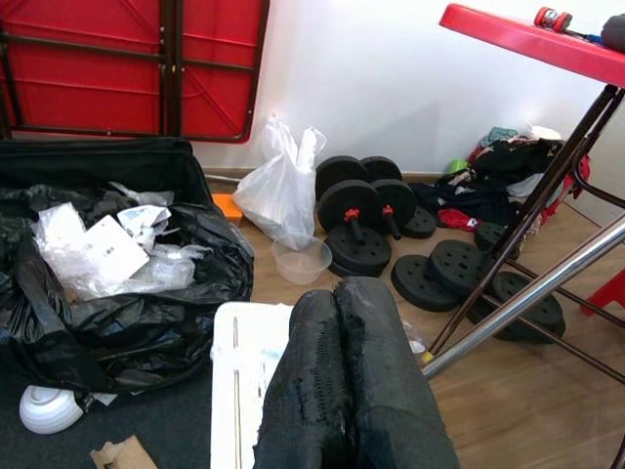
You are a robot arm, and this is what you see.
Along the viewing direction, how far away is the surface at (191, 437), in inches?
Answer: 27.7
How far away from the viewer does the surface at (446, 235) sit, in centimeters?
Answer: 148.0
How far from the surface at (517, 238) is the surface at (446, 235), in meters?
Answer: 0.497
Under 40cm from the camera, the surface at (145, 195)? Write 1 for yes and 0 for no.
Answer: 0
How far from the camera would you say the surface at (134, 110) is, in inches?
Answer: 41.9
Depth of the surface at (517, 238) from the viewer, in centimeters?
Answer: 98.2
